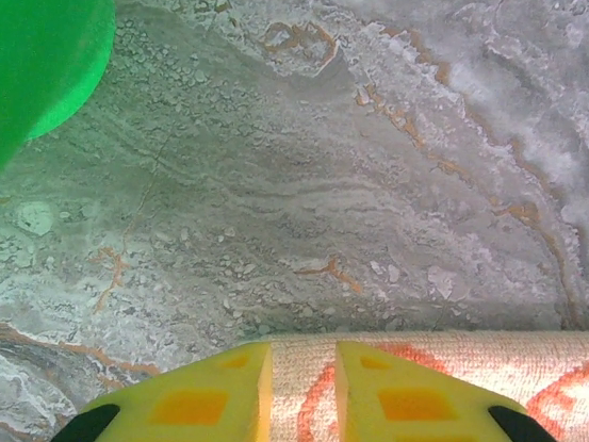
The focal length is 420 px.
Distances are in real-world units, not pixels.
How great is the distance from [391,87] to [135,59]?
0.08m

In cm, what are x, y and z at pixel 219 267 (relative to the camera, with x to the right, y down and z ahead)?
(-2.3, 1.4, 12.9)

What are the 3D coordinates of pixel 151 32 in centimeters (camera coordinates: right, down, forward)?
(-4.2, -5.6, 12.1)

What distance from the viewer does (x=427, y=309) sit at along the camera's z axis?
133mm

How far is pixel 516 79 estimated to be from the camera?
0.13m

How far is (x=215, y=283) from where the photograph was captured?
0.424ft

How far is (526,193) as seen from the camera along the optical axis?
0.427 ft

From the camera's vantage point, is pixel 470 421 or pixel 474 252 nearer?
pixel 470 421

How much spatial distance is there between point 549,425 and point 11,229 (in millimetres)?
175

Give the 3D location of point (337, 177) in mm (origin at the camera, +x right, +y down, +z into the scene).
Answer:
(13, -13, 127)

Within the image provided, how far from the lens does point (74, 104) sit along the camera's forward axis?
0.12 metres

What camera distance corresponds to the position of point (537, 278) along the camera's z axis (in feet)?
0.44

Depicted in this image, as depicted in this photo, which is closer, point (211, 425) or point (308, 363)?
point (211, 425)

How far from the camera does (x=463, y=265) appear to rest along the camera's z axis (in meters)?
0.13

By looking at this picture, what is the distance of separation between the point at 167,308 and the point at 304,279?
0.141 ft

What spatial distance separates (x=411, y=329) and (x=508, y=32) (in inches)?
3.81

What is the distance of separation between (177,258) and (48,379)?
0.182ft

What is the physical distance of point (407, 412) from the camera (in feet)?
0.23

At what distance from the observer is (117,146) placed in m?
0.12

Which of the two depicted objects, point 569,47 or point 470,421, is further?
point 569,47

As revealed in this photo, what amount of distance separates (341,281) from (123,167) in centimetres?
7.5
